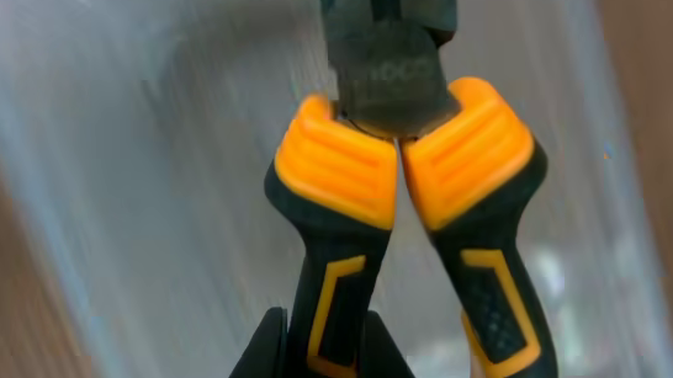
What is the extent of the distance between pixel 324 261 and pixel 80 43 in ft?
0.71

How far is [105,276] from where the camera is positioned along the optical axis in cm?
22.7

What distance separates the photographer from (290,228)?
233mm

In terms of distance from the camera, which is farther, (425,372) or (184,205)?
(425,372)

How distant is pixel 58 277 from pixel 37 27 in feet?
0.46

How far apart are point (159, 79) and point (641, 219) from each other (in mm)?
303

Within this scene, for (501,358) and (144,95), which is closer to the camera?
(501,358)

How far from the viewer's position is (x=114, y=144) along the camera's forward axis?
219 mm

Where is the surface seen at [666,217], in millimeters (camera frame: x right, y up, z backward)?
(208, -18, -256)

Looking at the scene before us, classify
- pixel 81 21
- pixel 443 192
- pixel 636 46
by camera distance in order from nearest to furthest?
pixel 443 192 → pixel 81 21 → pixel 636 46

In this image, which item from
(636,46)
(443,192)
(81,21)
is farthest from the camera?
(636,46)

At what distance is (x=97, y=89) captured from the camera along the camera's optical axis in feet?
0.70

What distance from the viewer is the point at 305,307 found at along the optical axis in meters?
0.08

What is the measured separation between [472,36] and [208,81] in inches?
6.04

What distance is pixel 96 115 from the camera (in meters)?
0.22

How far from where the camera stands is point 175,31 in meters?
0.22

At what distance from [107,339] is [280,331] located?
20.5 centimetres

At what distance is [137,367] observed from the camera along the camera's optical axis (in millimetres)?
234

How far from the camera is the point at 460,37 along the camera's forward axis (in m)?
0.23

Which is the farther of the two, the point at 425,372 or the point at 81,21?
the point at 425,372

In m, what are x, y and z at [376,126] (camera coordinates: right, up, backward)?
(0.007, 0.011, -0.070)

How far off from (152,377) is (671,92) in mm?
358

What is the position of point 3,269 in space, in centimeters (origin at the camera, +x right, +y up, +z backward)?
(-19.0, -4.6, -22.1)
